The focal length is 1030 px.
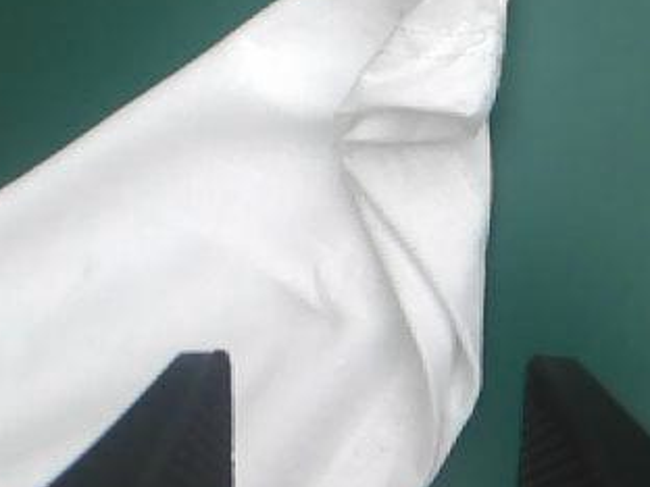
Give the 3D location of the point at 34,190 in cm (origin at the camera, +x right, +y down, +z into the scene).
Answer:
(-7.8, -1.5, 28.0)

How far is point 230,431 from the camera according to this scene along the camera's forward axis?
118 millimetres

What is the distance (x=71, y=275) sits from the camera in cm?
28.1

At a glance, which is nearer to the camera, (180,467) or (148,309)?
(180,467)

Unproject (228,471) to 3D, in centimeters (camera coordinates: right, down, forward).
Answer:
(-1.1, 2.6, 12.2)

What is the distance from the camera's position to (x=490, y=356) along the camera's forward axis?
0.261 m

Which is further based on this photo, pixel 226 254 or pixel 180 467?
pixel 226 254

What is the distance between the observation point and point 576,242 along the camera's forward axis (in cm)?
25.7

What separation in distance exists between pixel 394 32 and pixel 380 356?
0.082m

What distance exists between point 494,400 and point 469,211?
0.048 meters

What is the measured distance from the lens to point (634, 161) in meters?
0.254

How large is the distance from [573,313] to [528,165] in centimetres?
3.9

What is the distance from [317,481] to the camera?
26.0 centimetres

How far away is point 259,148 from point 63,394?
0.084 m

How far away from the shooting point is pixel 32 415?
0.930 ft

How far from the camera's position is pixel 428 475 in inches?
10.36

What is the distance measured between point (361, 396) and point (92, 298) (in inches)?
3.05

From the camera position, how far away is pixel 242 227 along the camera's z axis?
26.8cm

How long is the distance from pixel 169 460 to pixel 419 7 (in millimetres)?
185

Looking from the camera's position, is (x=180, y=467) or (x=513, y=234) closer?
(x=180, y=467)

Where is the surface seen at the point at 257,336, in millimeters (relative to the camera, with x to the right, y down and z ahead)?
(-17, 23, 266)
